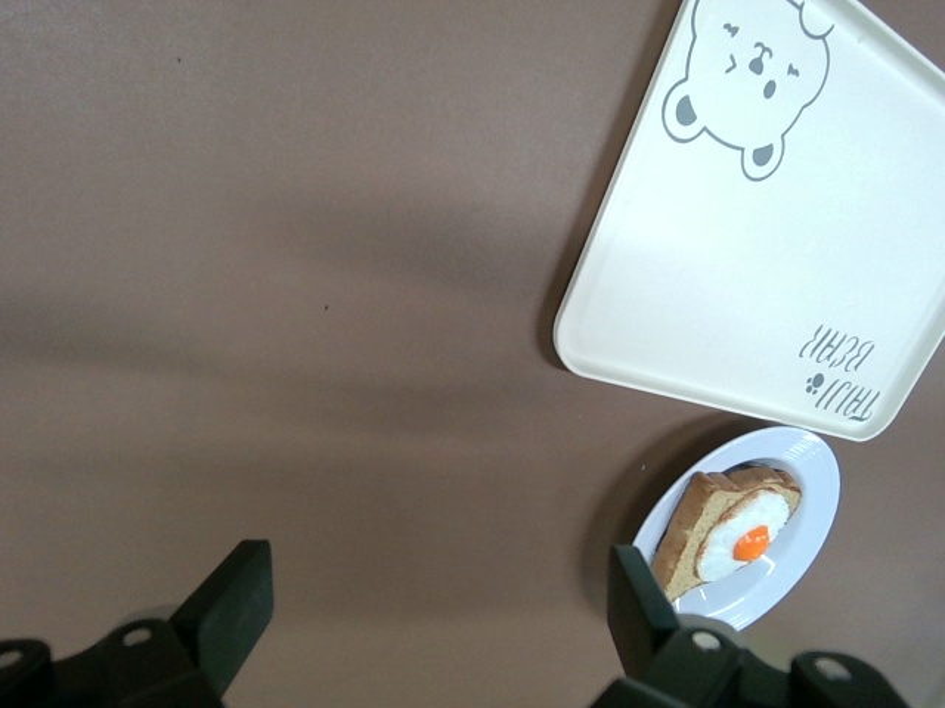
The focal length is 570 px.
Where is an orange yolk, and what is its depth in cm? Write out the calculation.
Location: (753, 545)
Endpoints: (738, 559), (767, 530)
Span in the image = √((767 - 738)² + (559 - 530)²) = 41 px
Real span ≈ 3.2 cm
Depth = focal length · real span / span in the image = 570 · 3.2 / 41 = 44.5 cm
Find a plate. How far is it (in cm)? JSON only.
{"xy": [743, 596], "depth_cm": 51.0}
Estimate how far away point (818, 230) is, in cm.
41.0
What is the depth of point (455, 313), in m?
0.335
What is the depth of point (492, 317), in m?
0.345
